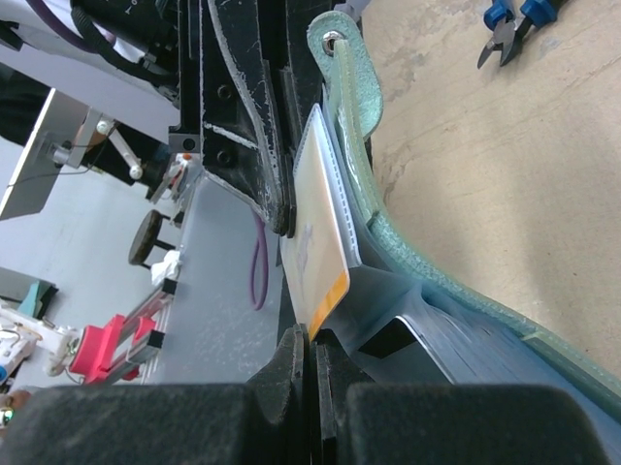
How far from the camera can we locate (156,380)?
720mm

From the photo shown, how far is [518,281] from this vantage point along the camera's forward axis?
0.245m

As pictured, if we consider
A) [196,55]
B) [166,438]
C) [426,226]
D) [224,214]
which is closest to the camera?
[166,438]

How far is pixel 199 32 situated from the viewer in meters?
0.186

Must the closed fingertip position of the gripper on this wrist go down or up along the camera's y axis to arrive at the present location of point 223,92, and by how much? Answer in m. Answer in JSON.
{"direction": "up", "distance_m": 0.101}

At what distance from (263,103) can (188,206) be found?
929mm

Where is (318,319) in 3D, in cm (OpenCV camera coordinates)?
(0.2, 2.5, 12.0)

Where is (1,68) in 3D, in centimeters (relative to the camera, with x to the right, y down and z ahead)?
(-80.4, -42.8, 110.2)

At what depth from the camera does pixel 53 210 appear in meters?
2.753

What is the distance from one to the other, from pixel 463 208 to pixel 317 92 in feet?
0.588

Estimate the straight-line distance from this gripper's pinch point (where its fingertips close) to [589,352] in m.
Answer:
0.147

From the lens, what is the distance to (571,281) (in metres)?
0.220

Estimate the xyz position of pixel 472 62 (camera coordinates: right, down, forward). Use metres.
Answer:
(0.139, -0.147, 0.360)

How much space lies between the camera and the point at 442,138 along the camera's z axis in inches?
13.95

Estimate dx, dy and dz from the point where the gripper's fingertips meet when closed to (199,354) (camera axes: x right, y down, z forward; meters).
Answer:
(-0.159, 0.136, 0.456)

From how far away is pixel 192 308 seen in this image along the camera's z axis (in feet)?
2.308

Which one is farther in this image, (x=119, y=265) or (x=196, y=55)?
(x=119, y=265)

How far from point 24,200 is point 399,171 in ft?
4.087

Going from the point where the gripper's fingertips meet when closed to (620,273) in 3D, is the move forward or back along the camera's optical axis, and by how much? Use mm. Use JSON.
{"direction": "forward", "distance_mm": 56}

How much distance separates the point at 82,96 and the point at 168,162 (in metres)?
0.782

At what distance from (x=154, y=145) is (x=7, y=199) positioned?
72.2cm

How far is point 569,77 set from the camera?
0.889 feet

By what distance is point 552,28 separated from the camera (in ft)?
0.977

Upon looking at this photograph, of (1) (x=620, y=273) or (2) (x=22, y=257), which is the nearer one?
(1) (x=620, y=273)

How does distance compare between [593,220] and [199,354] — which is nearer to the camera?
[593,220]

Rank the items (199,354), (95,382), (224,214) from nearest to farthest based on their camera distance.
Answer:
(199,354), (224,214), (95,382)

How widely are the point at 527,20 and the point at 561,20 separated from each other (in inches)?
0.87
